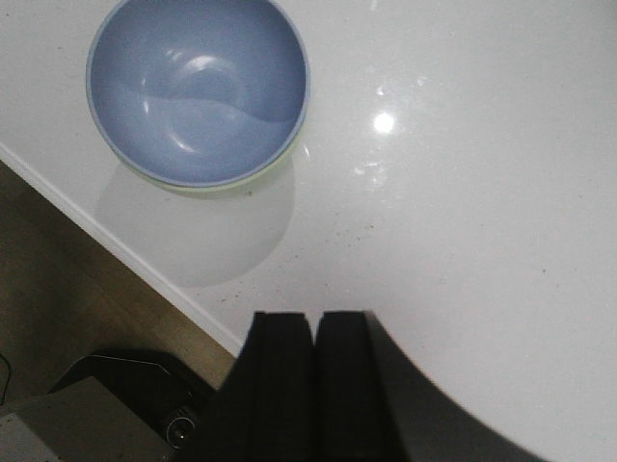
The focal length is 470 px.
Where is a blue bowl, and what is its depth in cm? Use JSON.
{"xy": [198, 89], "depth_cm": 34.8}
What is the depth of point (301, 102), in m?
0.301
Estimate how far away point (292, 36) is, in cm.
30.3
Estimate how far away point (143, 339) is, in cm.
103.2
